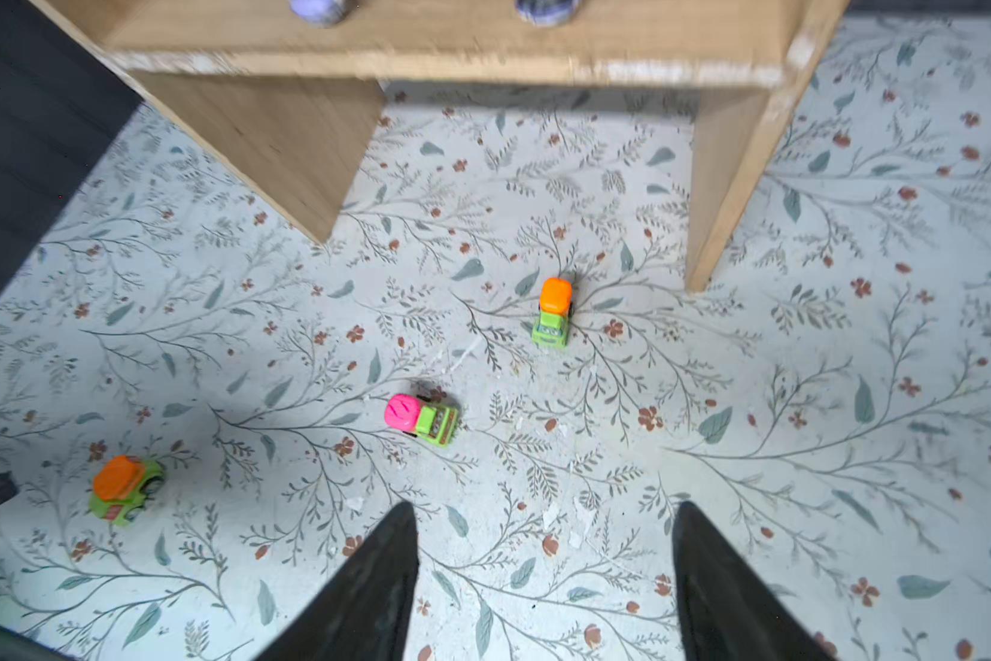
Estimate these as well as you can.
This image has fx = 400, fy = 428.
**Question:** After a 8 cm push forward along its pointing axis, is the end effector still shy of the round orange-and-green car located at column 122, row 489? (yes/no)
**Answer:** yes

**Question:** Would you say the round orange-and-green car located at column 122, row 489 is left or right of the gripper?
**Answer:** left

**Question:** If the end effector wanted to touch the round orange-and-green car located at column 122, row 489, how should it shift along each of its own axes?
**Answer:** left 34.0 cm, down 19.3 cm, forward 16.5 cm

